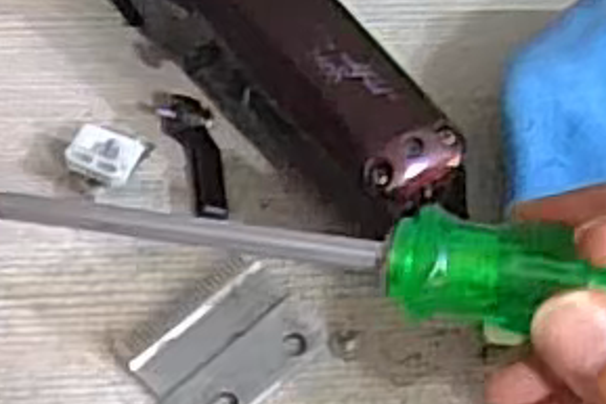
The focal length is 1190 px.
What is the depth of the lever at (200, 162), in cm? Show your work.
Edge pixels: (179, 93), (217, 218)
Actual span: about 3.8 cm
Apparent span = sqrt((217 - 179)^2 + (218 - 93)^2) = 131 px
Distance = focal length * actual span / apparent span = 1190 * 3.8 / 131 = 34.5 cm
